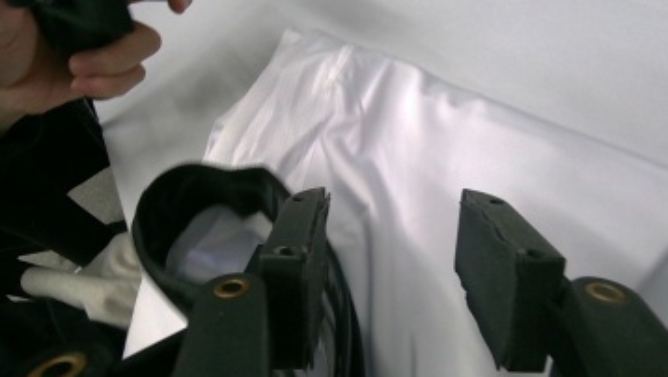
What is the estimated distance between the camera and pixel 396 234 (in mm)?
176

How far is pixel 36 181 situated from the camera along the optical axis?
47.6cm

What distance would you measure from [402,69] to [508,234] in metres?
0.144

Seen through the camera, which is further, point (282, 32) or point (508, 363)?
point (282, 32)

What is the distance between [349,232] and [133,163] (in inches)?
8.22

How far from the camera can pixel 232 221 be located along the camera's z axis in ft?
0.610

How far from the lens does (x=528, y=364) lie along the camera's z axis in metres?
0.074

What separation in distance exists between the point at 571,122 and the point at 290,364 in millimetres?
145

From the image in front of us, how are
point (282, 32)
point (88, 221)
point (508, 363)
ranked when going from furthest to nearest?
point (88, 221) > point (282, 32) > point (508, 363)

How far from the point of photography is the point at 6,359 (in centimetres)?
28.5

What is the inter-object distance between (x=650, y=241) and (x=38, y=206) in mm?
568

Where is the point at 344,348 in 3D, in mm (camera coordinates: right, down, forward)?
(4, 58, 147)

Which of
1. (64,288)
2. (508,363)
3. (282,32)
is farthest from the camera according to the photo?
(64,288)

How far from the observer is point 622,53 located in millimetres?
161

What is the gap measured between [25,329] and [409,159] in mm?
330

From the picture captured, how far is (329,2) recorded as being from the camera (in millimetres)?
281

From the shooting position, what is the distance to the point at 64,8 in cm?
14.8

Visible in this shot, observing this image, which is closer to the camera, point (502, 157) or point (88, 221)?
point (502, 157)

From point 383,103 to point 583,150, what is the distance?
91 millimetres

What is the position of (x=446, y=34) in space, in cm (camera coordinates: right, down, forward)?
(6.0, -8.2, 21.4)

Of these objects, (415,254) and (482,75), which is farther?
(482,75)

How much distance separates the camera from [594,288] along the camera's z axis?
6.6cm

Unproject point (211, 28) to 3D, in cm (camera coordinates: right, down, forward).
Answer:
(-10.5, -13.8, 35.4)
